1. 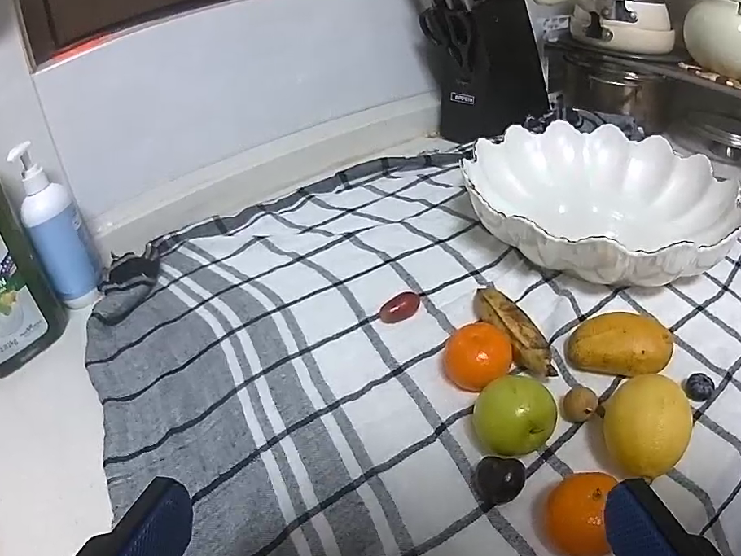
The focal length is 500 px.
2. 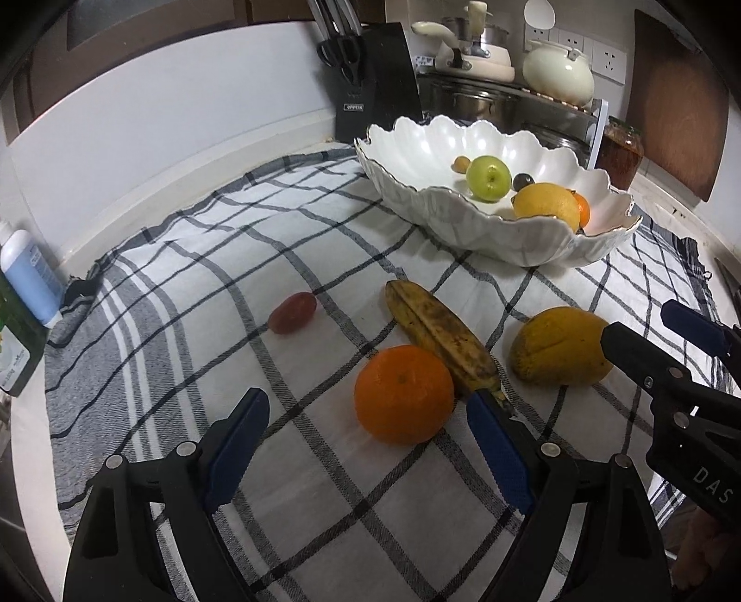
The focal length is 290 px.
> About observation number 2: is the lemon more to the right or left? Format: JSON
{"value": "right"}
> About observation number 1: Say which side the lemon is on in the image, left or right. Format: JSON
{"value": "right"}
